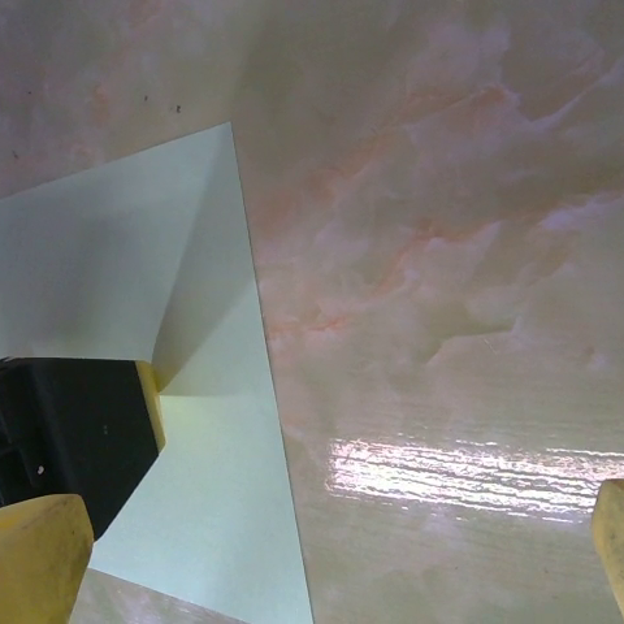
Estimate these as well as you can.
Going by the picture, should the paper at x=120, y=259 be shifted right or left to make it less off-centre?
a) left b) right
b

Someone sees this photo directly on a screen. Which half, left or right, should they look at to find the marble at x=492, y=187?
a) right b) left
a

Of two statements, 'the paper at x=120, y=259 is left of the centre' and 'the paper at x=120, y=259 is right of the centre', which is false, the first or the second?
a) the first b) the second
b

